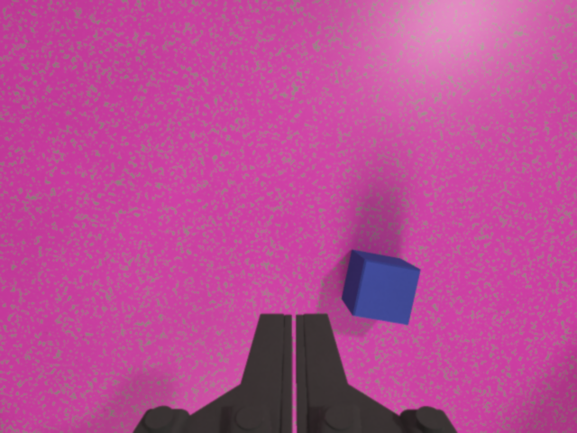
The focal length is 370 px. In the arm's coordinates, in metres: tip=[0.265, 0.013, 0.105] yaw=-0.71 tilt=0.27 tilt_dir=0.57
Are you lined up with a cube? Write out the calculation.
Cube: at (380, 287)
Where the gripper would land: (279, 262)
Gap right in the picture ≈ 0.043 m
Gap up in the picture ≈ -0.007 m
Picture right, in the arm's axes = (cos(yaw), sin(yaw)) = (cos(-0.71), sin(-0.71)) = (0.758, -0.652)
Picture up, in the arm's axes = (-sin(yaw), cos(yaw)) = (0.652, 0.758)
Move = gap right × picture right + gap up × picture up = 0.043 × (0.758, -0.652) + (-0.007) × (0.652, 0.758) = (0.028, -0.033) m
Target = tip + move = (0.265, 0.013) + (0.028, -0.033) = (0.293, -0.020) m
Length of the move = √(0.028² + (-0.033)²) = 0.043 m
Lined up (within 0.02 m)? 0.043 ≥ 0.02, so no
